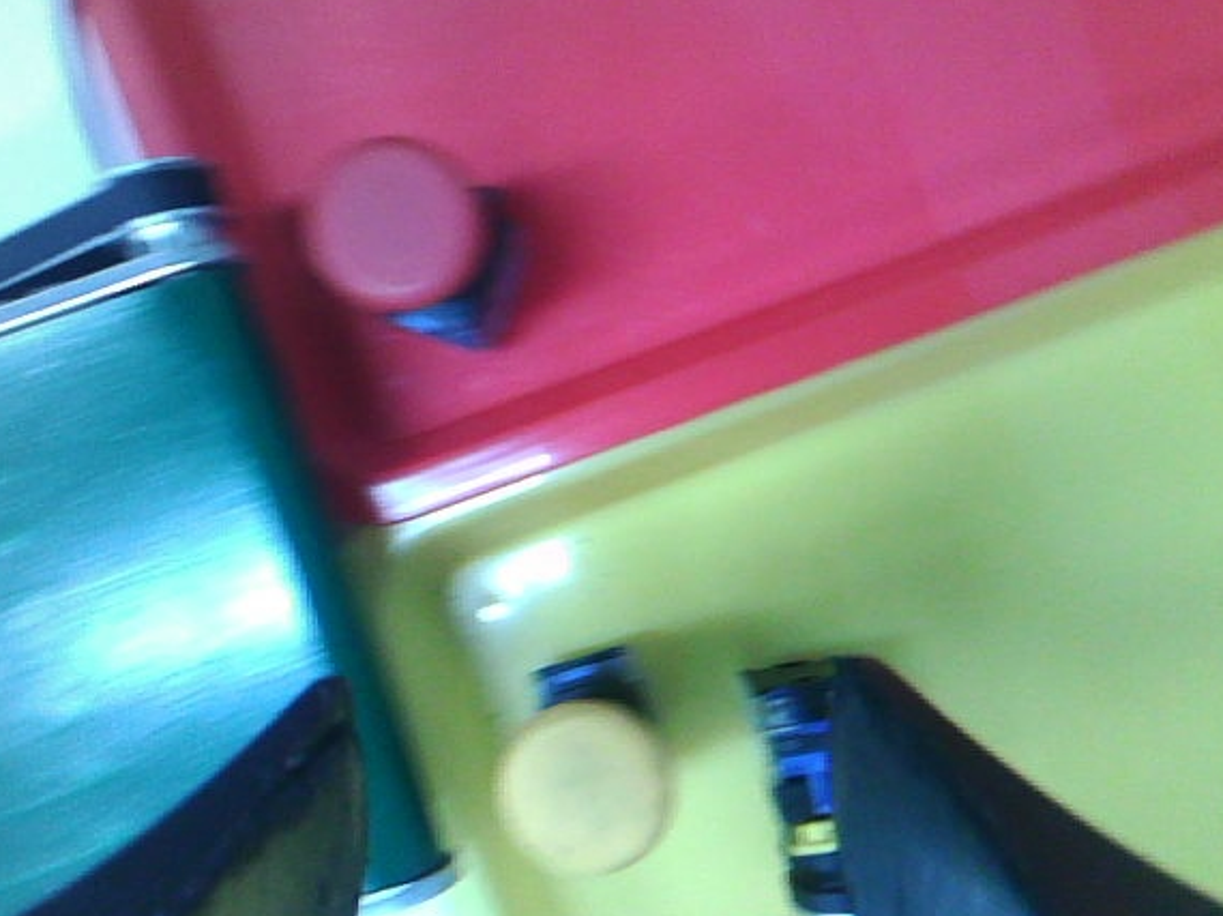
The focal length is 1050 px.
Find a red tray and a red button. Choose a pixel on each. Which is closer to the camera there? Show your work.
Red tray: at (779, 174), depth ≈ 30.0 cm
Red button: at (393, 217), depth ≈ 22.9 cm
Compare the depths: 22.9 < 30.0
Answer: red button
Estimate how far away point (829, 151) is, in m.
0.299
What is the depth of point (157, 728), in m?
0.243
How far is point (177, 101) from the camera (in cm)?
28.6
